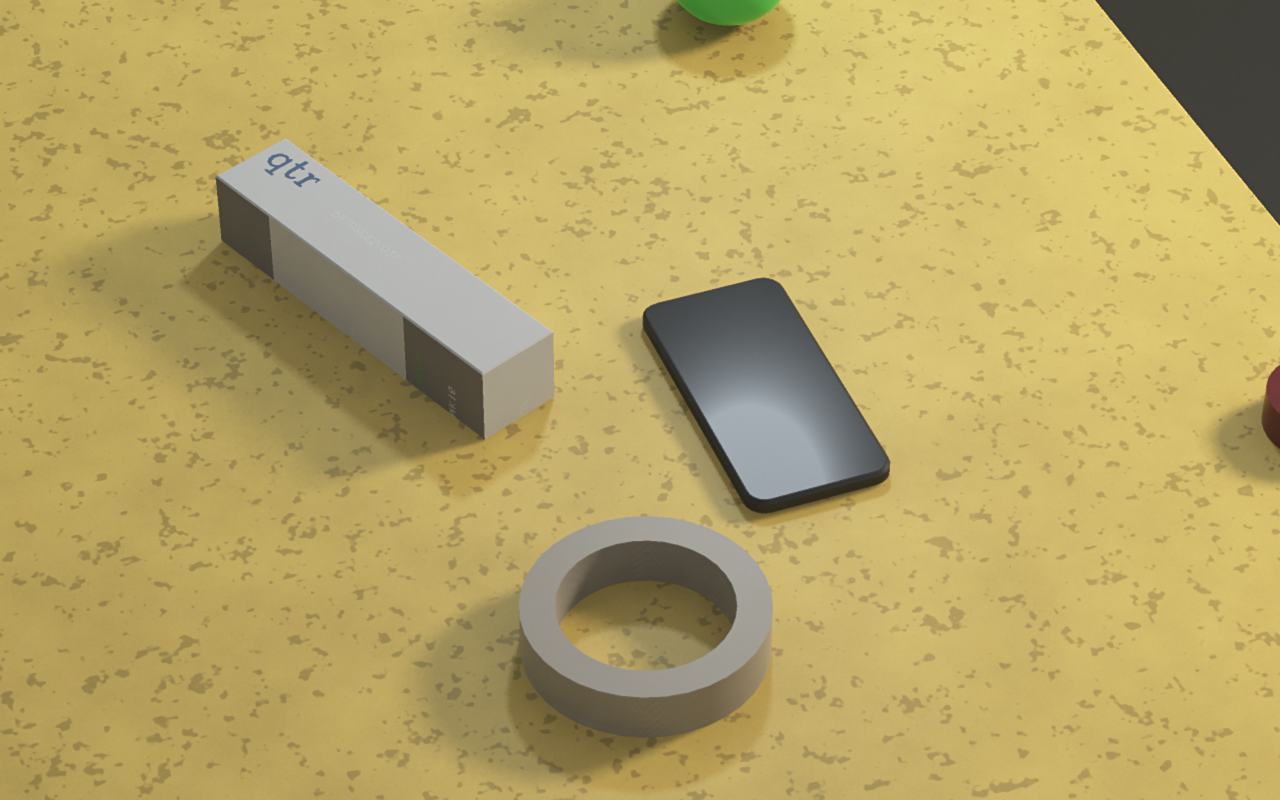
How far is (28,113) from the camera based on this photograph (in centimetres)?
188.7

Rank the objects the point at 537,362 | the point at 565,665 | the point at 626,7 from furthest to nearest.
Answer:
1. the point at 626,7
2. the point at 537,362
3. the point at 565,665

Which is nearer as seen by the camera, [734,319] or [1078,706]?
[1078,706]

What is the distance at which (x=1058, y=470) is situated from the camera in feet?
5.578

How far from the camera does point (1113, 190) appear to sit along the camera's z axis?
184.4 centimetres

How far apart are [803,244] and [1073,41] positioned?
211 millimetres

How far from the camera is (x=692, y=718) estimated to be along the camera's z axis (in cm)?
158.0

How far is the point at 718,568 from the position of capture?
5.323ft

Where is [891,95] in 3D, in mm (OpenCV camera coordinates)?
(124, -150, 1898)

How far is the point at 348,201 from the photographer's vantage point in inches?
69.85

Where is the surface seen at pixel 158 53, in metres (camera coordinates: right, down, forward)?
(-0.240, -0.173, 1.923)

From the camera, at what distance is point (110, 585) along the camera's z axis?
5.402 feet

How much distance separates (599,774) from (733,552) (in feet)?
0.395

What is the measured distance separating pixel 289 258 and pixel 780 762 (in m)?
0.364

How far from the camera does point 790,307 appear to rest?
5.801 feet

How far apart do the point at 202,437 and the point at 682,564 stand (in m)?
0.232

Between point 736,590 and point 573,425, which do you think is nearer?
point 736,590
